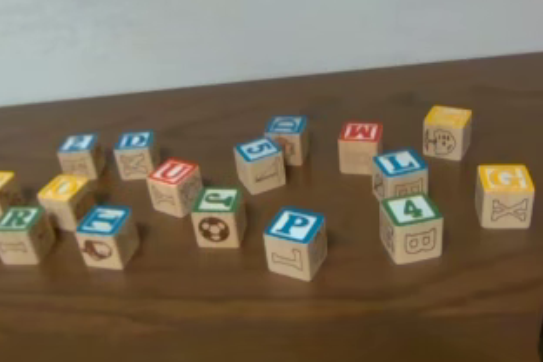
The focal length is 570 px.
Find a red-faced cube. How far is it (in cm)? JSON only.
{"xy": [176, 178], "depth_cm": 41.8}
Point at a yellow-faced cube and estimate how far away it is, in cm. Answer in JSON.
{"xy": [446, 129], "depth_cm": 43.2}
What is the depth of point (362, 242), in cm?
37.3
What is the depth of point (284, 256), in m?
0.35
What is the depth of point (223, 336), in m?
0.32
